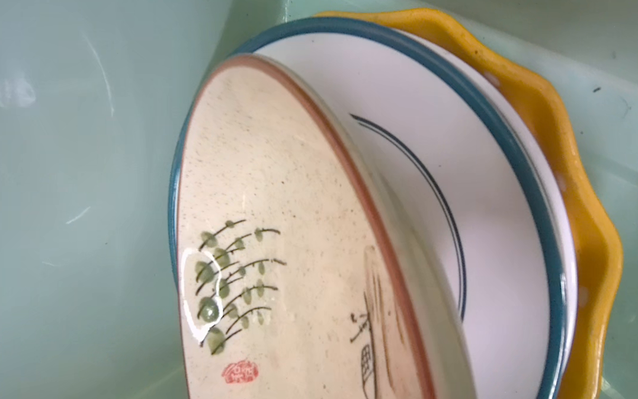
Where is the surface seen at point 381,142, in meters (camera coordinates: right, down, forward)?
(0.020, -0.017, 0.123)

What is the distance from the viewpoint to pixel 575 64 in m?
0.128

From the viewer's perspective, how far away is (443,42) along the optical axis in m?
0.136

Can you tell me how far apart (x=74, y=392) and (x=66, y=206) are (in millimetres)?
83

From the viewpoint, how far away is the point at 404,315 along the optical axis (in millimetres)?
66

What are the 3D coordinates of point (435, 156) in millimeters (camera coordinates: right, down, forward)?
(35, -12, 114)

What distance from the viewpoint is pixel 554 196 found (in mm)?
108

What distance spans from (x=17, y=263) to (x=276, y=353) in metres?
0.103

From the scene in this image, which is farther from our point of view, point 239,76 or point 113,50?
point 113,50

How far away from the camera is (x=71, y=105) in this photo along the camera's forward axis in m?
0.169

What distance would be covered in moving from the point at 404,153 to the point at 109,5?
11.7 cm

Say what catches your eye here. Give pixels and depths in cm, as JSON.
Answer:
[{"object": "yellow scalloped plate", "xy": [588, 214], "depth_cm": 11.0}, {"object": "white plate", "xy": [446, 178], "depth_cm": 11.2}, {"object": "speckled cream plate", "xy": [292, 270], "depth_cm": 16.3}]

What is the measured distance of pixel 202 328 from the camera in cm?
19.4

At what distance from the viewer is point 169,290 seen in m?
0.232

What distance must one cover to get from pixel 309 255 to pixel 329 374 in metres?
0.044

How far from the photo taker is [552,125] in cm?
11.4

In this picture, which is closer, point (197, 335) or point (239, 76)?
point (239, 76)

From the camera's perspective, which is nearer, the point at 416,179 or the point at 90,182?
the point at 416,179
